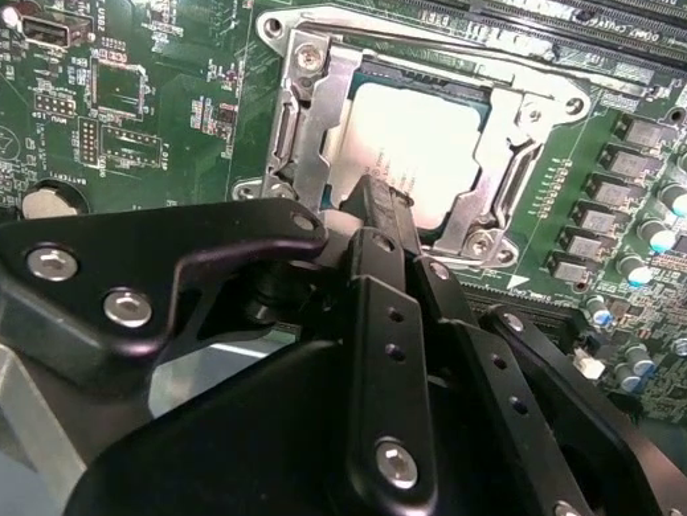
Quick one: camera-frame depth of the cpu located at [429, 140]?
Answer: Close to 16.1 cm.
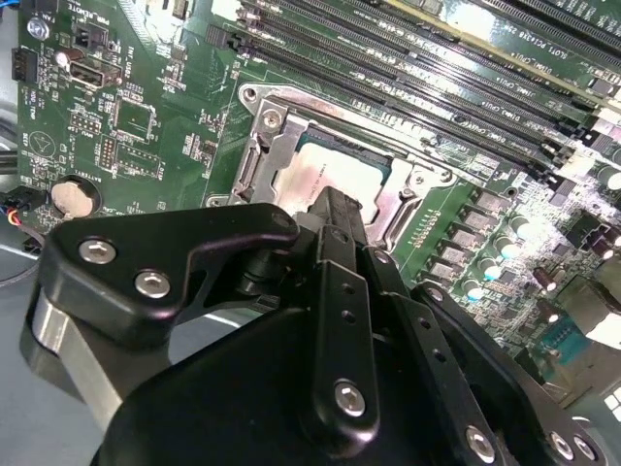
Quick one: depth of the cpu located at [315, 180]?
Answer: Close to 17.3 cm.
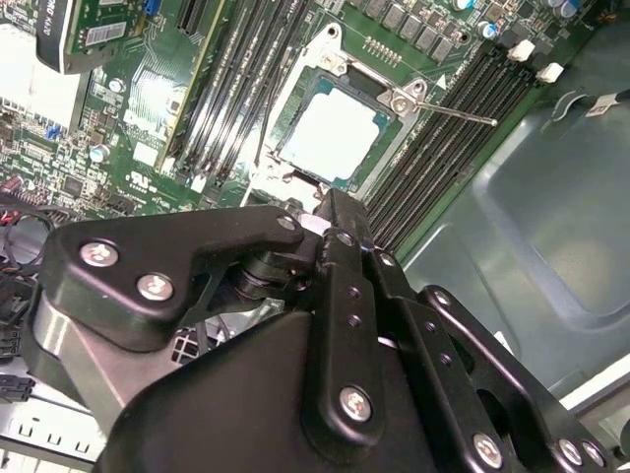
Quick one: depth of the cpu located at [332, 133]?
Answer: Close to 22.6 cm.
